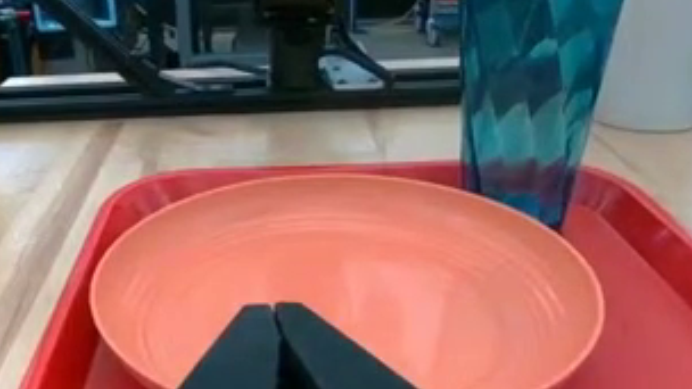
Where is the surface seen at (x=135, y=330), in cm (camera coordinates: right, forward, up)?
(-10.2, 34.4, -6.6)

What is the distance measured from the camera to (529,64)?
43.4cm

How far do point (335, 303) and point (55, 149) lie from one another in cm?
36.9

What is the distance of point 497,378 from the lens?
337mm

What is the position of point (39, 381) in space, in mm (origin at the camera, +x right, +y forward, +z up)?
(-134, 304, -83)

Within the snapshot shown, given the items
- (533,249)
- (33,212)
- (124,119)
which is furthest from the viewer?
(124,119)

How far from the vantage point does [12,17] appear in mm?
2752

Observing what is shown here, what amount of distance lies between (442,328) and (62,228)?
0.272 meters

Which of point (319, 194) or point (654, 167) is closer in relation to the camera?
point (319, 194)

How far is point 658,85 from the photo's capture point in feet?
2.158

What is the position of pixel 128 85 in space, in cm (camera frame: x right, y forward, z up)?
(-22.7, 74.3, 11.5)

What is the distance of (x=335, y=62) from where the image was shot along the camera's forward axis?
0.820 m

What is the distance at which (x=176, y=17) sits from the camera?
9.773 ft

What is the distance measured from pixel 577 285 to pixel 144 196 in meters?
0.285

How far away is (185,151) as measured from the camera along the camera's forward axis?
0.634 meters

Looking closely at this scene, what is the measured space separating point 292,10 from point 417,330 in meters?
0.407

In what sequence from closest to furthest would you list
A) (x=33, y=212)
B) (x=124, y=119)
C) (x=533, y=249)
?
(x=533, y=249) < (x=33, y=212) < (x=124, y=119)

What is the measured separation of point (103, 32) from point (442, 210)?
410mm

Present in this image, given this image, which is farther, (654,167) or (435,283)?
(654,167)

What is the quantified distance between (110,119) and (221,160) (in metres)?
0.174

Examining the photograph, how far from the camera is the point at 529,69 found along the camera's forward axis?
0.435 m

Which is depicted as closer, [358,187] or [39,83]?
[358,187]

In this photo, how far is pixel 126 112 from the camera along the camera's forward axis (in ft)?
2.361
